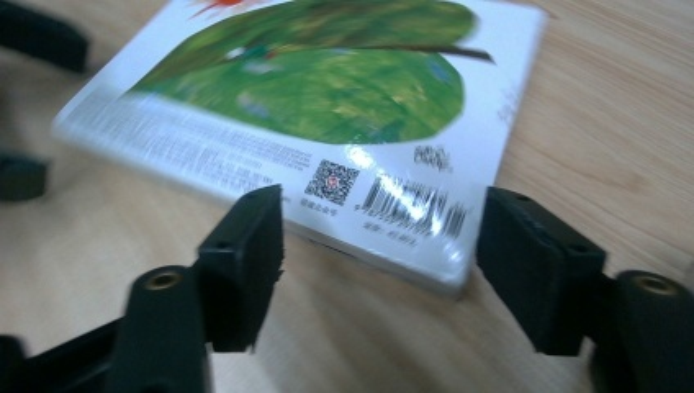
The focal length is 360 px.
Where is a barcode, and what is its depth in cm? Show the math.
Location: (403, 202)
Edge pixels: (371, 191), (462, 222)
Size in pixels = √((462 - 371)² + (222 - 191)²) = 96 px
Physical size ≈ 3.1 cm
Depth = focal length · physical size / size in pixels = 360 · 3.1 / 96 = 11.6 cm
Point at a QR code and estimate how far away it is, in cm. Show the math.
Location: (331, 184)
Edge pixels: (315, 173), (349, 191)
Size in pixels = √((349 - 315)² + (191 - 173)²) = 38 px
Physical size ≈ 1.4 cm
Depth = focal length · physical size / size in pixels = 360 · 1.4 / 38 = 13.3 cm
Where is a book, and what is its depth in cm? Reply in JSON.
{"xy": [341, 99], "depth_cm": 14.0}
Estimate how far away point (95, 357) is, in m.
0.060
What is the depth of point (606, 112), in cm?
14.3
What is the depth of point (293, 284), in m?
0.119
